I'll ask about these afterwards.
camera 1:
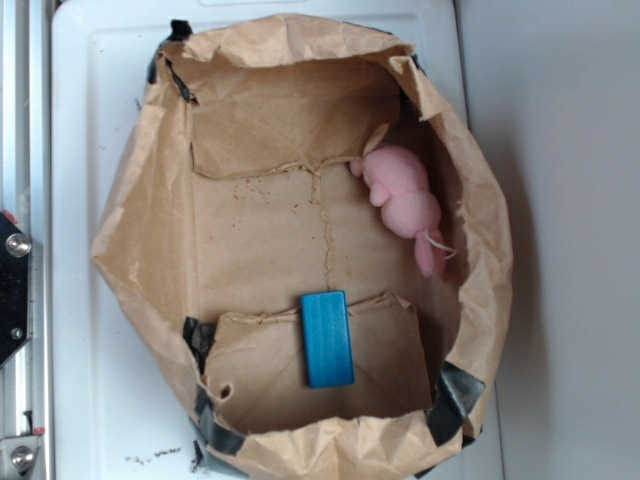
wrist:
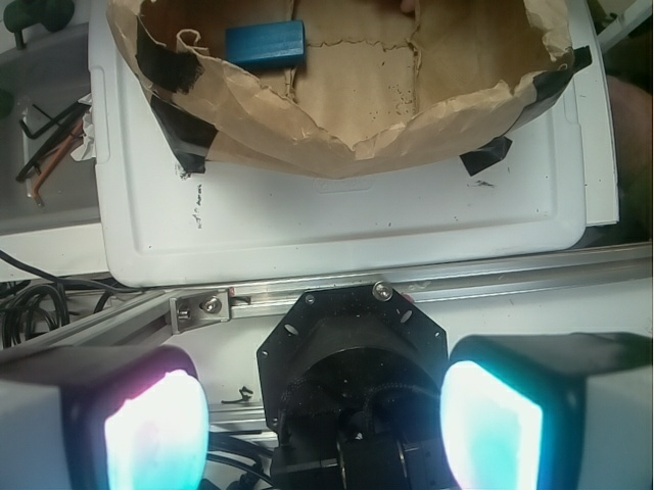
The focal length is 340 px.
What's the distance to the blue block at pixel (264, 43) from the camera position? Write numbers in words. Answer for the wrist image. twenty-three centimetres
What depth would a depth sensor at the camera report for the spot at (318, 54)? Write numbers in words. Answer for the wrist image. twenty-four centimetres
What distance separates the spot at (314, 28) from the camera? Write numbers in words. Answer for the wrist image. twenty-four centimetres
